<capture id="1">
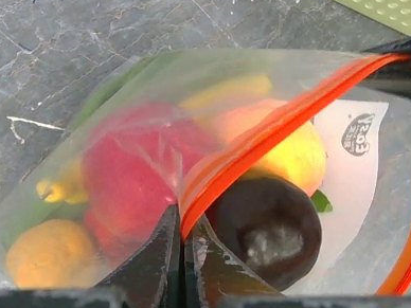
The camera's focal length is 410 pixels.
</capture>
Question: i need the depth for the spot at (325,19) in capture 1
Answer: ~424mm.

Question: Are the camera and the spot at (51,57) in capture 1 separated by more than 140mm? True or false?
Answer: True.

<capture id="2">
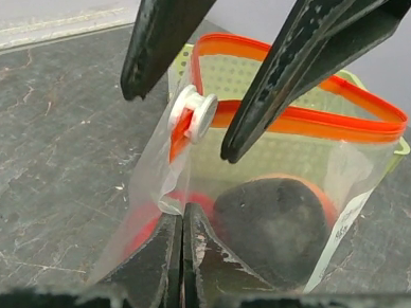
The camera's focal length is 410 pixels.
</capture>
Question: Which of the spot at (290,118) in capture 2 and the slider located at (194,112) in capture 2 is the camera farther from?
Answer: The spot at (290,118) in capture 2.

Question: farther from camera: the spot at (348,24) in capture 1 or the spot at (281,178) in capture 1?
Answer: The spot at (348,24) in capture 1.

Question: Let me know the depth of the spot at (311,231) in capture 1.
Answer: ~196mm.

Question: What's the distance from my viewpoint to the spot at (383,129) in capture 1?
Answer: ~432mm.

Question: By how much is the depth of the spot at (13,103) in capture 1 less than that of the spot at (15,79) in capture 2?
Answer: 242mm.

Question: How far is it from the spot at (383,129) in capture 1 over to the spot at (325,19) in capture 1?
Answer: ~128mm.

